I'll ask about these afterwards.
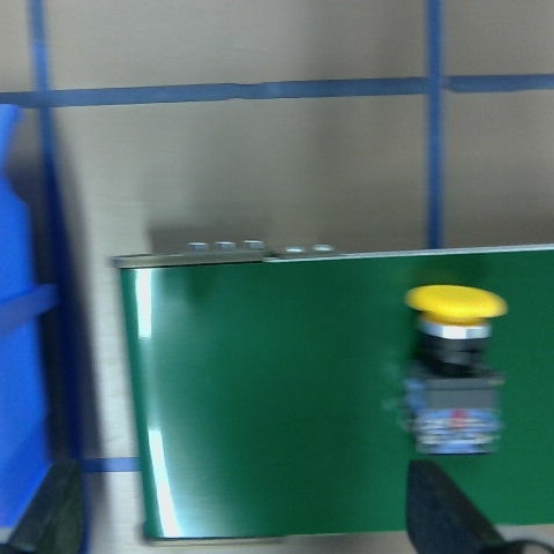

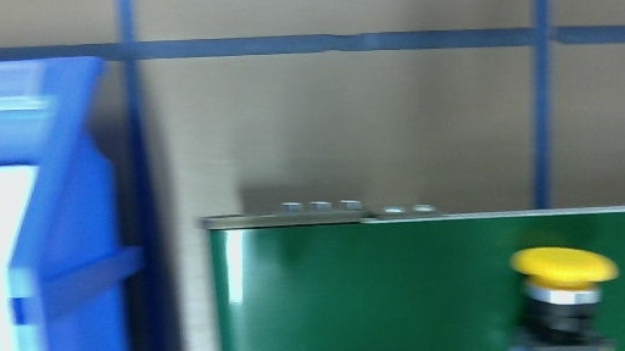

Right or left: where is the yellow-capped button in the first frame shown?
Right.
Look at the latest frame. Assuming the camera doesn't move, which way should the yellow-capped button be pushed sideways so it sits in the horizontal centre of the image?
Left.
